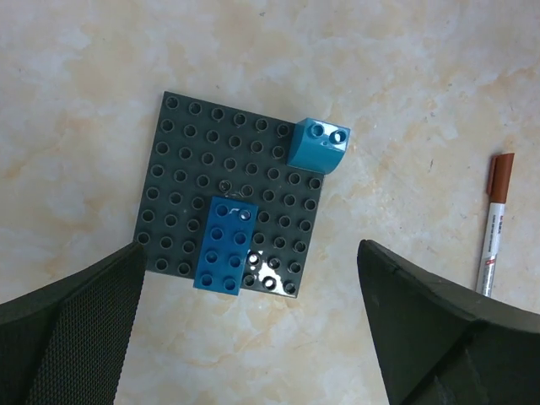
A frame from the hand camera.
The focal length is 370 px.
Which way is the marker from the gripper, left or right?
Right.

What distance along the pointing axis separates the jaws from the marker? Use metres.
0.134 m.

